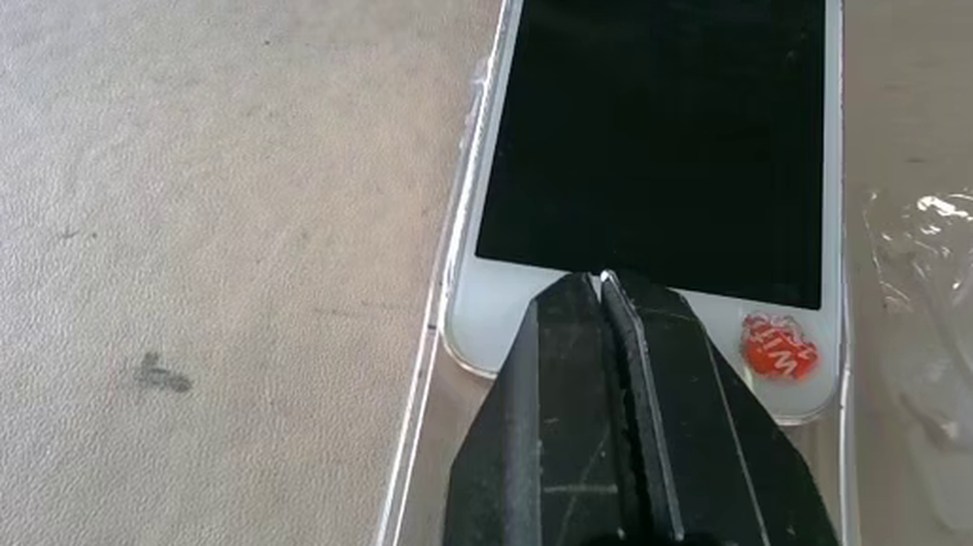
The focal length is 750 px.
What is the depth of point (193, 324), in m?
0.110
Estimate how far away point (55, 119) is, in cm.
12.8
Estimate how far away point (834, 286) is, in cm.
11.0
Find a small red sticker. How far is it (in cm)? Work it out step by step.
Position in the image: (779, 348)
Edge pixels: (742, 345), (817, 353)
Size in pixels = √((817 − 742)² + (353 − 345)²) = 75 px
Real size ≈ 1.1 cm
Distance = focal length × real size ÷ size in pixels = 750 × 1.1 ÷ 75 = 11.0 cm
